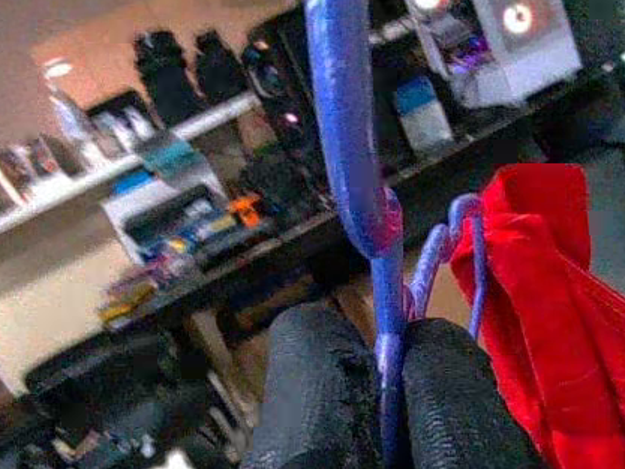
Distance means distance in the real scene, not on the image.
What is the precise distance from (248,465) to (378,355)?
0.077ft

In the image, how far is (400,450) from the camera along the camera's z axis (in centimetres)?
7.0

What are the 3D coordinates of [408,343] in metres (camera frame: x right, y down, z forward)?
(0.013, 0.015, 0.081)

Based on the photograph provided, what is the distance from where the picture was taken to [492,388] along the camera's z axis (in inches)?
2.85

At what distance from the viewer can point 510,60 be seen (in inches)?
50.55

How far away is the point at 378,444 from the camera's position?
6.2 cm

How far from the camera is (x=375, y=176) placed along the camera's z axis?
0.065 metres

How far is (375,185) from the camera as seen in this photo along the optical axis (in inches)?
2.57

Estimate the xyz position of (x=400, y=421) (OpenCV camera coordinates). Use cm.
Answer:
(1.1, 2.3, 7.3)

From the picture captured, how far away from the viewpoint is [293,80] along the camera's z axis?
123.0 cm

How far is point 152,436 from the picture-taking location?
282mm

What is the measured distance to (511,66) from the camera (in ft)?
4.217

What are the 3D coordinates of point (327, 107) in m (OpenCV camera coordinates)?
(0.002, -0.013, 0.063)

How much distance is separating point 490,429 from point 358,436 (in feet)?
0.048
